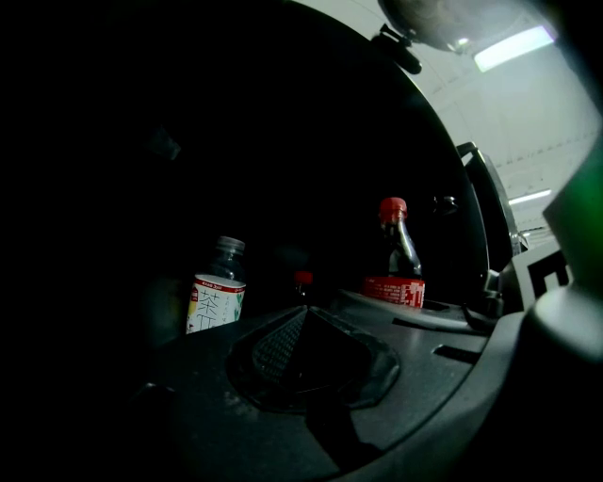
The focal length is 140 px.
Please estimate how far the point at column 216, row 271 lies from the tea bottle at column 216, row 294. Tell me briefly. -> Close to 2.5 cm.
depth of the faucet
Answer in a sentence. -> I can't find the faucet in this picture.
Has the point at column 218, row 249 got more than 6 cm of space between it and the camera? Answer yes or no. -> Yes.
